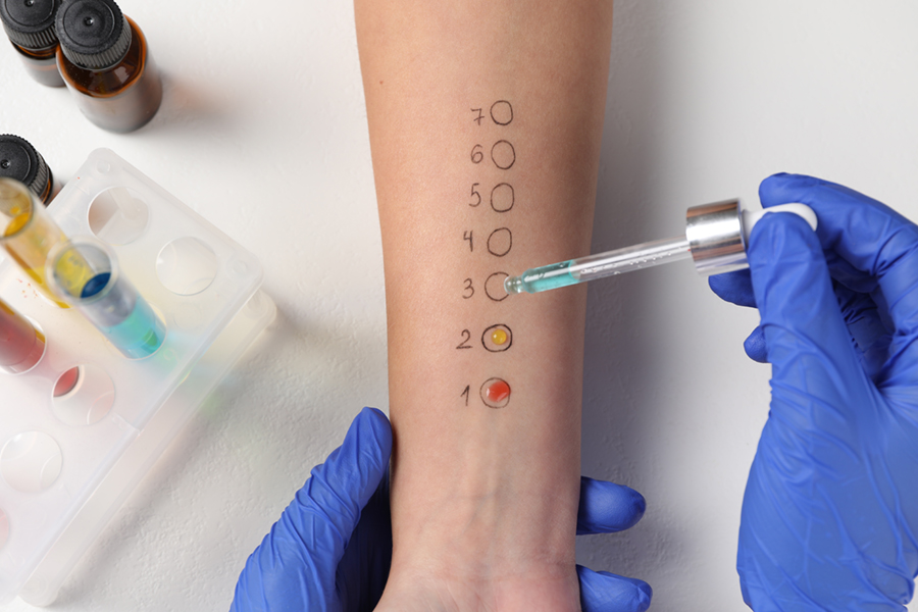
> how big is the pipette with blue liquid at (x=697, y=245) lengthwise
84 millimetres
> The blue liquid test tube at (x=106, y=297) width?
16 millimetres
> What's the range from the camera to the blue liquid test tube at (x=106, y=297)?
269 millimetres
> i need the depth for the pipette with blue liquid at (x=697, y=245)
239 millimetres
